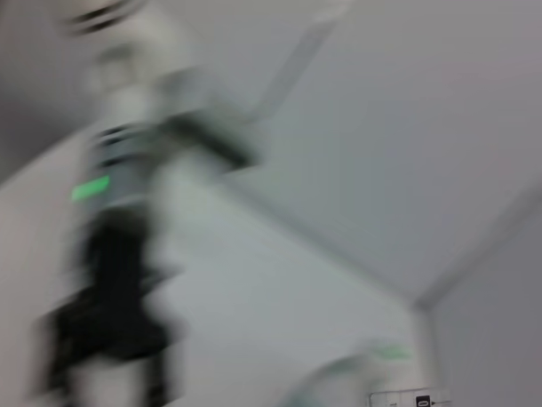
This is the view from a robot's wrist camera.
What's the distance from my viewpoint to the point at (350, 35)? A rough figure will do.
72 centimeters.
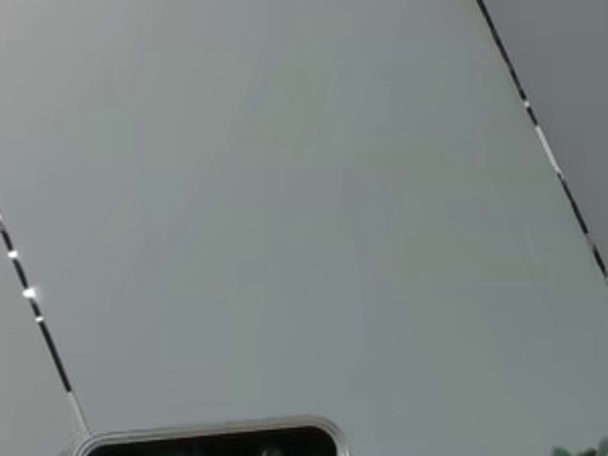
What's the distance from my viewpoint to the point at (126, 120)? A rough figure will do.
90 centimeters.
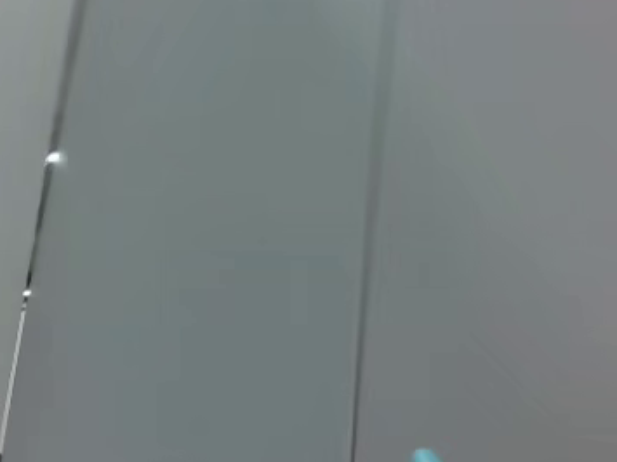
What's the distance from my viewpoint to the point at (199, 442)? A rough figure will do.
74 centimeters.
